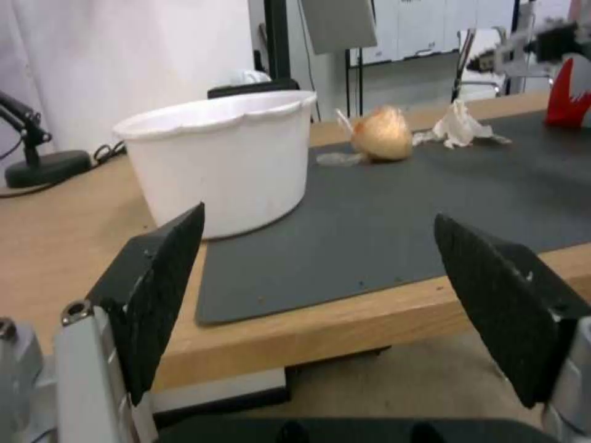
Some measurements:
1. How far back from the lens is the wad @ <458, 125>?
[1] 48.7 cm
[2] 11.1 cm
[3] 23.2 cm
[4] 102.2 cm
1
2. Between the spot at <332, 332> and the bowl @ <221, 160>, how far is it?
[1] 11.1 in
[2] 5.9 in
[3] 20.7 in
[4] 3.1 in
2
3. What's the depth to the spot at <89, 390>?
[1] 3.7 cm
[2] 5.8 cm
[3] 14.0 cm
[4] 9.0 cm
2
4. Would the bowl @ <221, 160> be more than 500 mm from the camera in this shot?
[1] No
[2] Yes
1
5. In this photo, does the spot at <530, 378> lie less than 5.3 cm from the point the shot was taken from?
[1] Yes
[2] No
2
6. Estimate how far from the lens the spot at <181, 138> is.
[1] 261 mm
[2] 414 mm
1
